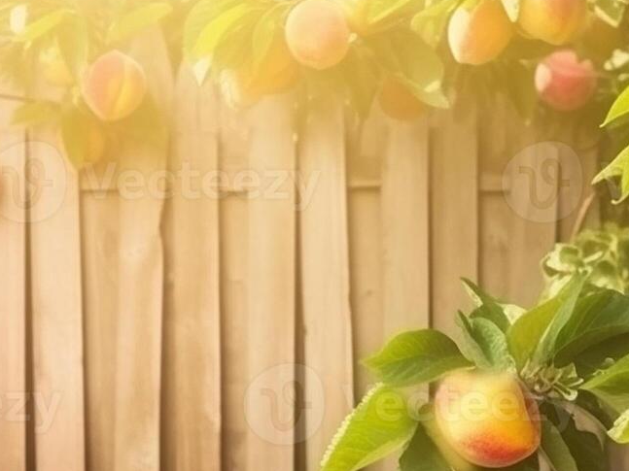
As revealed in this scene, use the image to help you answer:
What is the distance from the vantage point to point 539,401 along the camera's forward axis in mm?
2185

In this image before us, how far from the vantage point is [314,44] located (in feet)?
9.92

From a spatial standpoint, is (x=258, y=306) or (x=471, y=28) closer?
(x=471, y=28)

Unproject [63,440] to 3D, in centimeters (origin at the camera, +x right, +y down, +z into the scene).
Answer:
(-79, 65, 405)

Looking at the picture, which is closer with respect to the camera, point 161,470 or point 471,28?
point 471,28

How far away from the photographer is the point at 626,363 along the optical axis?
2066 mm

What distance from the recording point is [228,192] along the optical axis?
13.1 ft

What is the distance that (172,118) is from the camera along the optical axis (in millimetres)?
3985

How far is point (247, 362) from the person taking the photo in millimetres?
4000

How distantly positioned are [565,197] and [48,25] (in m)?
1.61

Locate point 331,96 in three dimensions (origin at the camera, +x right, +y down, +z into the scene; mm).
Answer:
(50, -399, 3636)

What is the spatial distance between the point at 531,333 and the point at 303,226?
1.80 meters

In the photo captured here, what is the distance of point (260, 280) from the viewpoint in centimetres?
396

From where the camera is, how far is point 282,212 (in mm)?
3949

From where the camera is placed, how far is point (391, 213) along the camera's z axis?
3902 mm

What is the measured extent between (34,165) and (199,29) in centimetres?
110

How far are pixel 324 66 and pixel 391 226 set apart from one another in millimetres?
916

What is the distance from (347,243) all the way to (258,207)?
301mm

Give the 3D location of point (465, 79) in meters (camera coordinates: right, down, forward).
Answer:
(0.44, -0.46, 3.72)

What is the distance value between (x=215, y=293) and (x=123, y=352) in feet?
1.13

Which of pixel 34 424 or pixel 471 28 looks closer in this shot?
pixel 471 28
